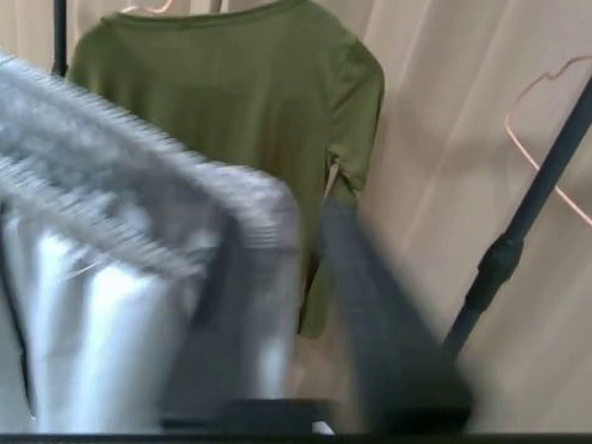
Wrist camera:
Please tell me the depth of point (444, 138) as seen from the camera.
Answer: Roughly 60.8 cm from the viewpoint.
Please compare point (546, 20) and point (540, 368) and say which is nearer to the camera.
Answer: Point (546, 20), it seems.
Tell me the distance between point (540, 368) and point (546, 20).
Answer: About 56.4 cm apart.
How far off is point (550, 86) from whoever took this picture?
Answer: 54.0 cm or so.
Along the viewing direction, how far away is point (544, 387)?
Answer: Estimated at 75.0 cm.
